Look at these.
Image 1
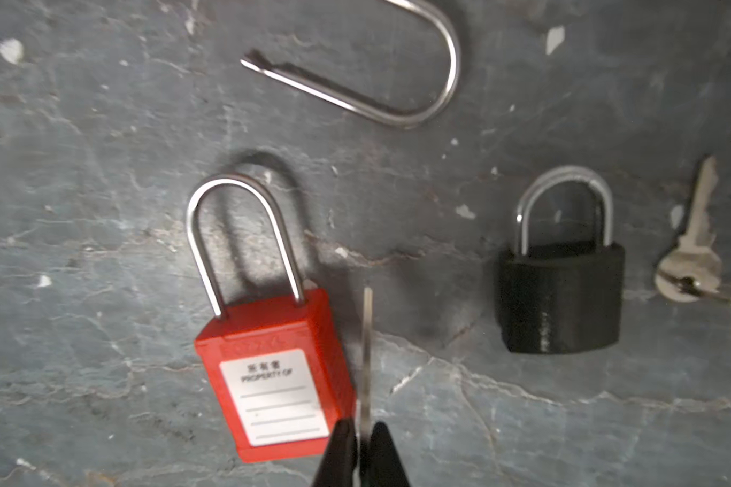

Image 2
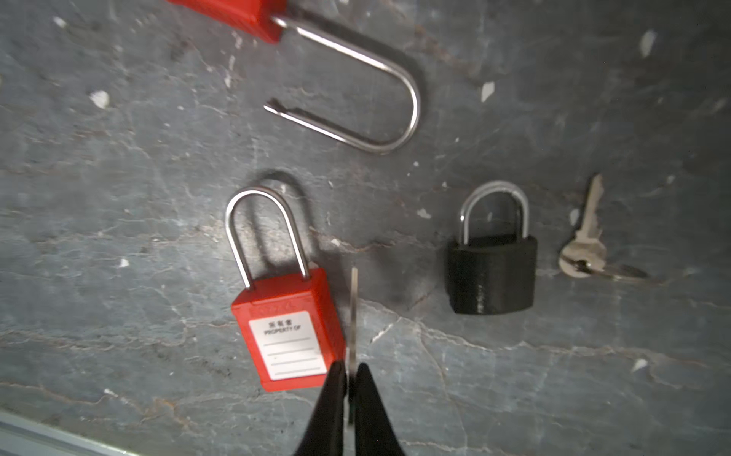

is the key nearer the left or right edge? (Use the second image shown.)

right

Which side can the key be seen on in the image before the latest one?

right

